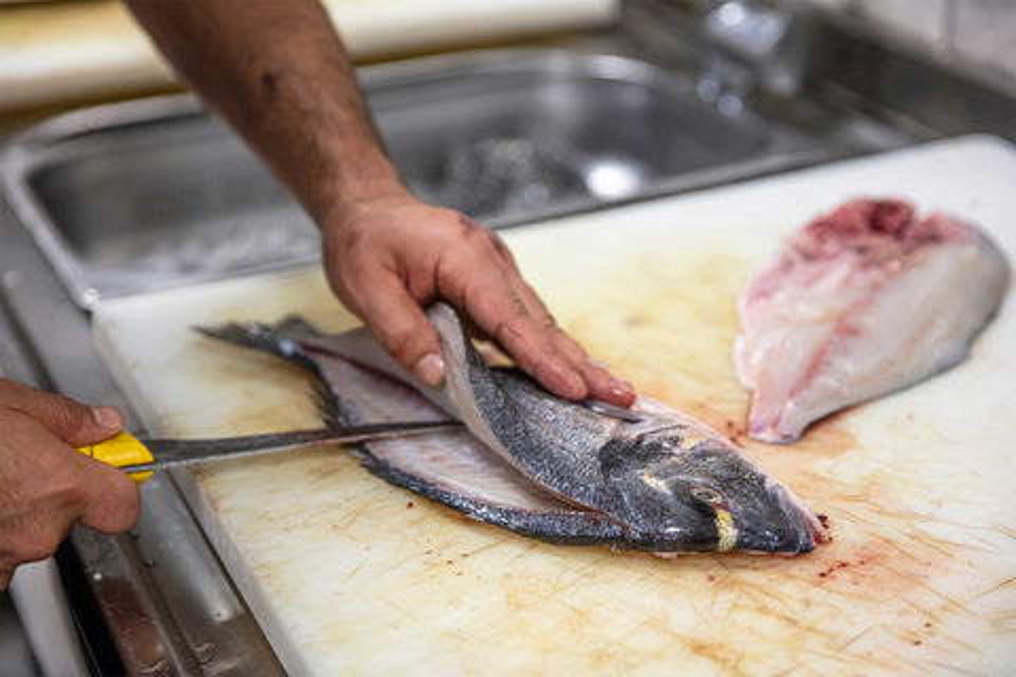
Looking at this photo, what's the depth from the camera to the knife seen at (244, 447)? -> 83.4 centimeters
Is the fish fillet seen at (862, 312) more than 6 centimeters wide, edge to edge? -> yes
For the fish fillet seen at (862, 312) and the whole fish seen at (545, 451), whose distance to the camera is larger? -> the fish fillet
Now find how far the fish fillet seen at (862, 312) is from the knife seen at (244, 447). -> 35.2 centimeters
